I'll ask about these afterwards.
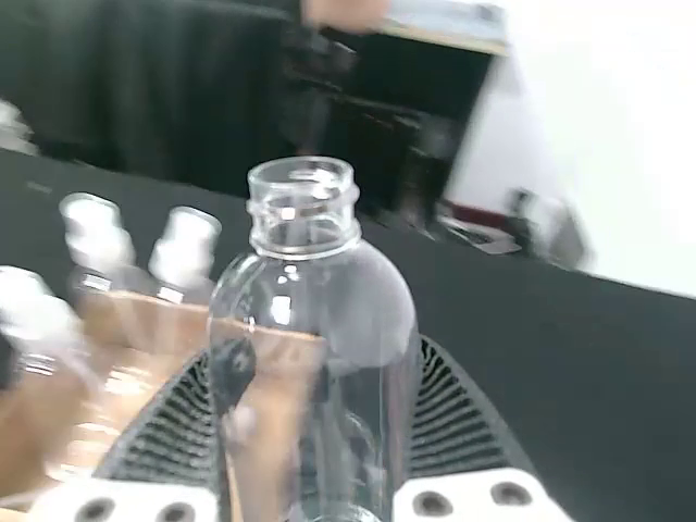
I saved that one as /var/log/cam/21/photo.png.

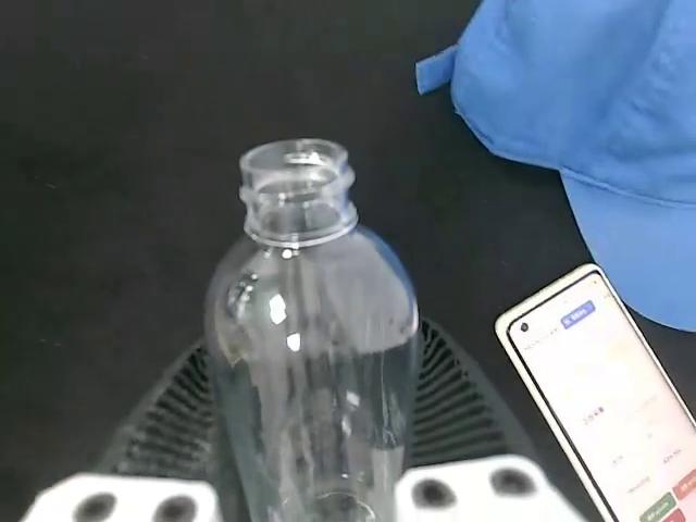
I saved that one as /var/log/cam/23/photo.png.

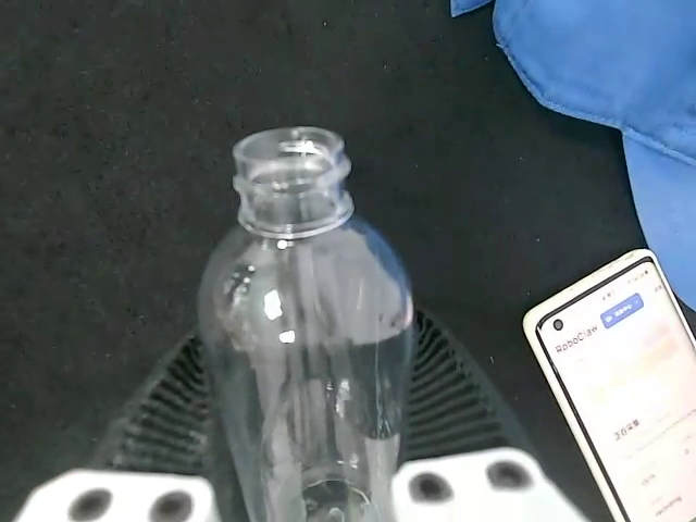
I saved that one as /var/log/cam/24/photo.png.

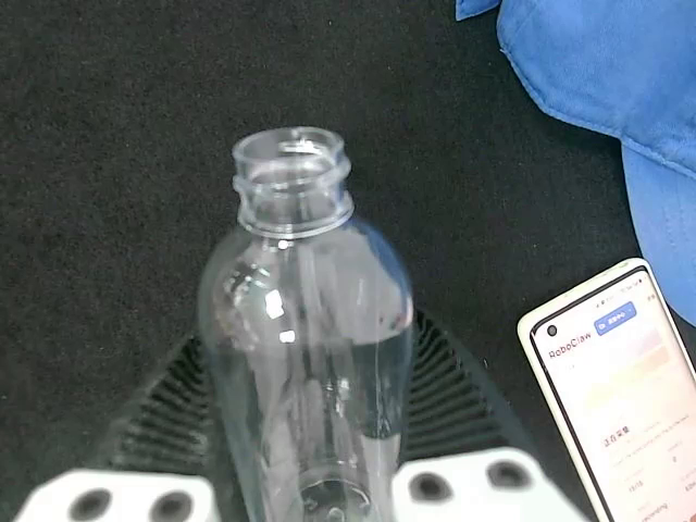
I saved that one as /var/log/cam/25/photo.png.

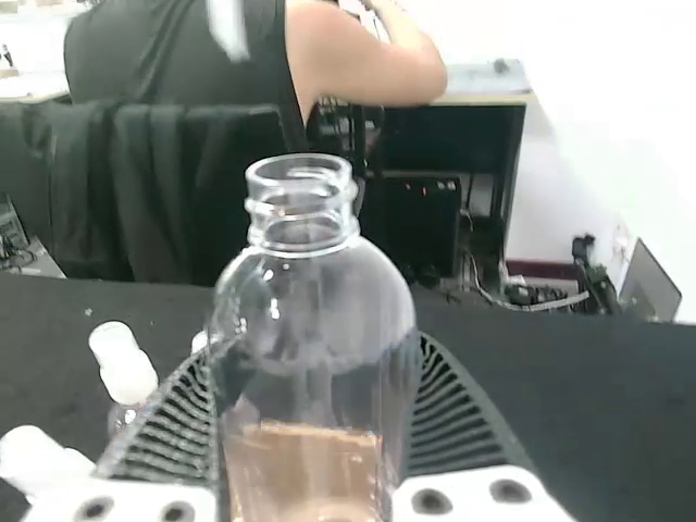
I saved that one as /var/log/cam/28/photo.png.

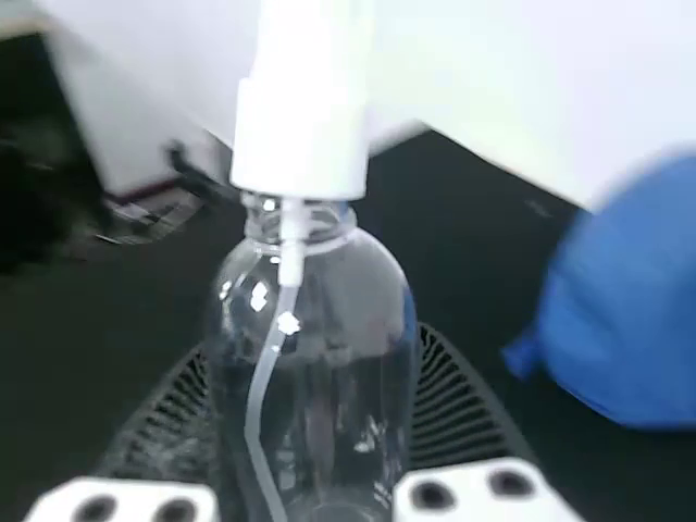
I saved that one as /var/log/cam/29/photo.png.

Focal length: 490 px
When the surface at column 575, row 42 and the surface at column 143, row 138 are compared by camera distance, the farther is the surface at column 143, row 138.
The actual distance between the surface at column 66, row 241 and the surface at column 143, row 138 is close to 17 in.
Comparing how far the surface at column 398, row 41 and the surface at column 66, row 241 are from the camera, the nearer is the surface at column 398, row 41.
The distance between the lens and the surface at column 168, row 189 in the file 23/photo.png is 10 in.
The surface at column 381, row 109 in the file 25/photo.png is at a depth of 8 in.
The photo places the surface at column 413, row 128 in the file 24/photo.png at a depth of 9 in.
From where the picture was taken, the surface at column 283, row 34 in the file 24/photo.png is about 8 in away.
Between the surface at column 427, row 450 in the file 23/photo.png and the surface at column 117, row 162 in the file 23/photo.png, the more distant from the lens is the surface at column 117, row 162 in the file 23/photo.png.
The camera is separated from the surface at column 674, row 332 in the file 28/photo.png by 16 in.
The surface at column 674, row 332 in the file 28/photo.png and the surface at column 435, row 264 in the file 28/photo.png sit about 53 in from each other.
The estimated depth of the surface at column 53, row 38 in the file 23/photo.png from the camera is 10 in.
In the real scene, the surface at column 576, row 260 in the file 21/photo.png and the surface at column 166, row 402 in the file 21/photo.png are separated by 50 in, point to point.
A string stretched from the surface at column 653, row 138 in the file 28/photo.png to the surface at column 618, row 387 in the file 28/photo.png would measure 41 in.
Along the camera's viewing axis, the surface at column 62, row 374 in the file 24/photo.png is 7 in out.
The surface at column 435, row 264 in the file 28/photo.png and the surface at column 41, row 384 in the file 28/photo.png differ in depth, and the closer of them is the surface at column 41, row 384 in the file 28/photo.png.
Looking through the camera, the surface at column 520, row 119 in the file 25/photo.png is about 9 in away.
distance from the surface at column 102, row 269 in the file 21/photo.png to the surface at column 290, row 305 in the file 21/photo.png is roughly 8 in
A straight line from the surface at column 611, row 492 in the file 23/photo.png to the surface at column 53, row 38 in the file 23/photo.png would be 14 in long.
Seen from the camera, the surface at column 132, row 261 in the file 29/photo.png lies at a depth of 16 in.
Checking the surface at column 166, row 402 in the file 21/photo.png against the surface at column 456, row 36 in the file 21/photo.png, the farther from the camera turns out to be the surface at column 456, row 36 in the file 21/photo.png.
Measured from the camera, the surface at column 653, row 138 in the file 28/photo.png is 46 in away.
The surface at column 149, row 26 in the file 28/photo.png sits 24 in from the camera.
